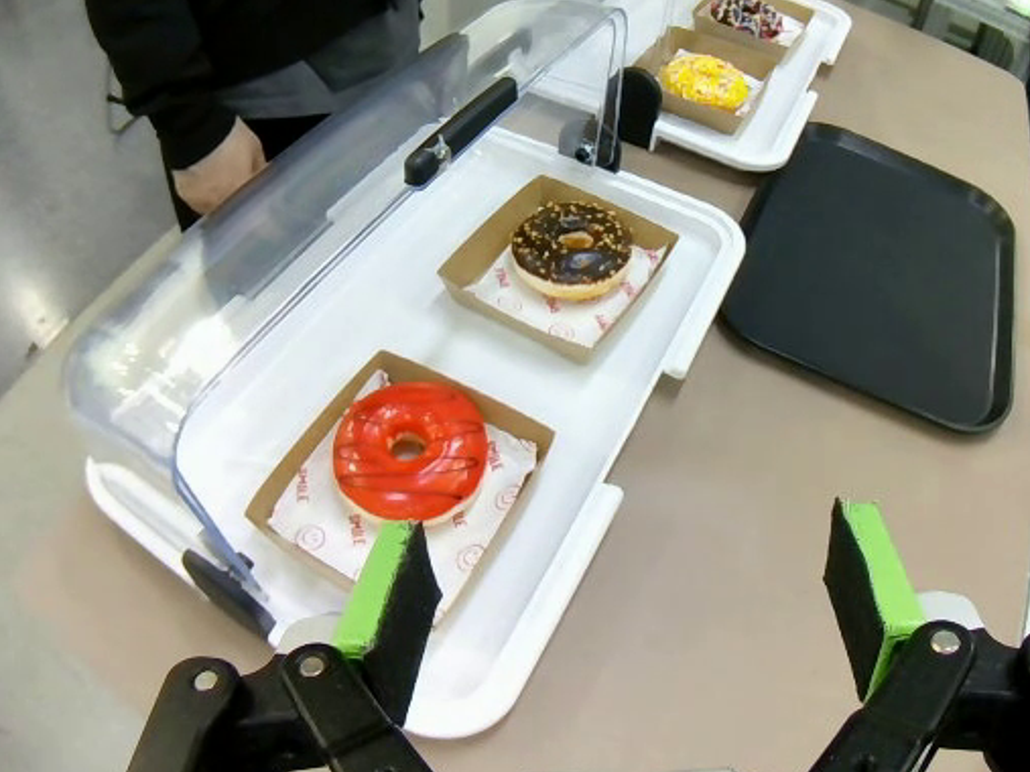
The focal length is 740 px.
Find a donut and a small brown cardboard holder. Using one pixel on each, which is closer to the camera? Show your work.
Donut: at (433, 423), depth ≈ 42.8 cm
Small brown cardboard holder: at (474, 256), depth ≈ 54.7 cm
Compare the depths: 42.8 < 54.7
Closer: donut
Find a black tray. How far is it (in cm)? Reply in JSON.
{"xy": [876, 273], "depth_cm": 62.3}
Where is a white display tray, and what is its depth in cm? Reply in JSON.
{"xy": [380, 301], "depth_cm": 53.3}
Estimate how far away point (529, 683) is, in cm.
36.6
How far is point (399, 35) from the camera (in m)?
0.775
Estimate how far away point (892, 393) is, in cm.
53.2
